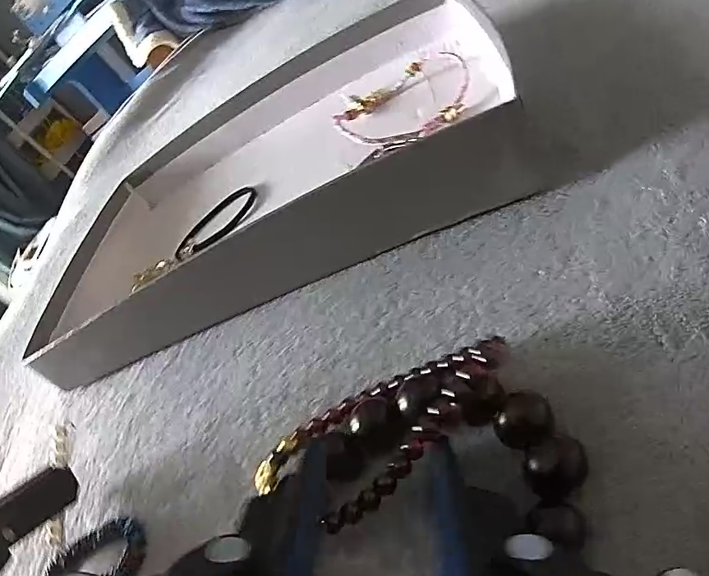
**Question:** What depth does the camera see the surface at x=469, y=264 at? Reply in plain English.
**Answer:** From where the picture was taken, the surface at x=469, y=264 is about 0.161m away.

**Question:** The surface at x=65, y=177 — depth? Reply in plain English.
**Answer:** The camera sees the surface at x=65, y=177 at a depth of 1.977m.

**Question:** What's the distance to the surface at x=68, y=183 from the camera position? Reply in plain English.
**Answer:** In camera coordinates, the surface at x=68, y=183 has a depth of 1.988m.

